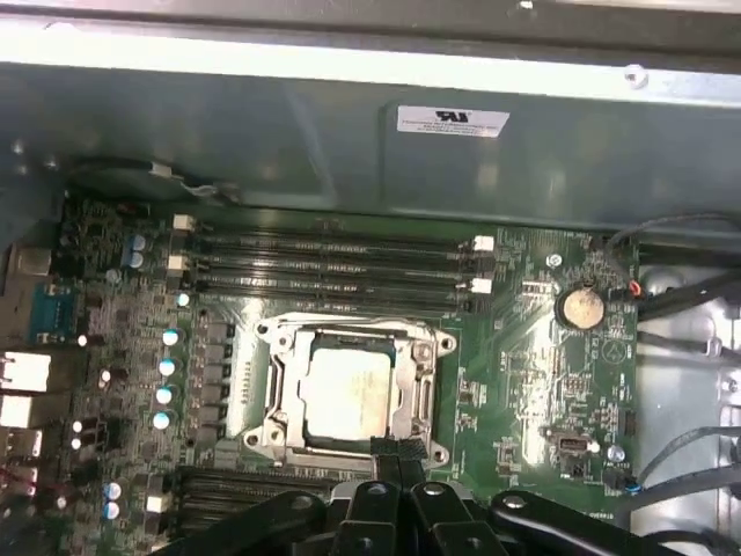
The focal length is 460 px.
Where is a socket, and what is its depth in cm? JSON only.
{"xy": [349, 395], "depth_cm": 22.7}
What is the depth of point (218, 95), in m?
0.130
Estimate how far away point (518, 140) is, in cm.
14.0
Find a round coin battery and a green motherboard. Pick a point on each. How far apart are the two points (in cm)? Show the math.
Round coin battery: at (579, 306), depth ≈ 23.0 cm
Green motherboard: at (544, 383), depth ≈ 23.3 cm
Difference in the image plane ≈ 4.3 cm
Depth difference = 23.3 - 23.0 = 0.3 cm
Total distance = sqrt(difference in the image plane^2 + depth difference^2) = sqrt(4.3^2 + 0.3^2) = 4.3 cm
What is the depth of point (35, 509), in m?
0.223
